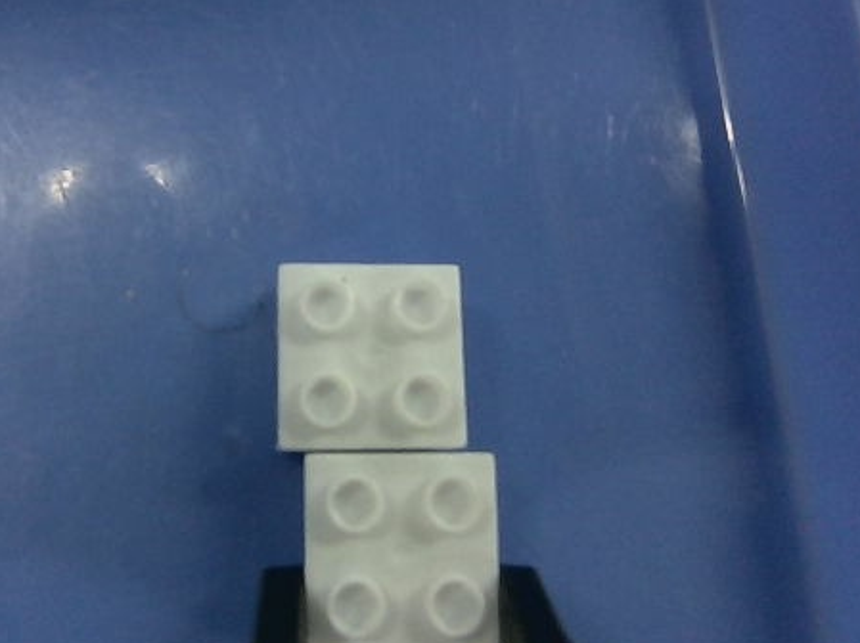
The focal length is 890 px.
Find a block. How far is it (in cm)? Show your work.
Pixel: (399, 527)
Endpoints: (305, 554), (497, 554)
Size in the image = 497 − 305 = 192 px
Actual size ≈ 3.1 cm
Depth = focal length × actual size ÷ size in the image = 890 × 3.1 ÷ 192 = 14.4 cm
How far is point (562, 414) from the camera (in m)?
0.171
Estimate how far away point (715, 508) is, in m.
0.169
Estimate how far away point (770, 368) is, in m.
0.174
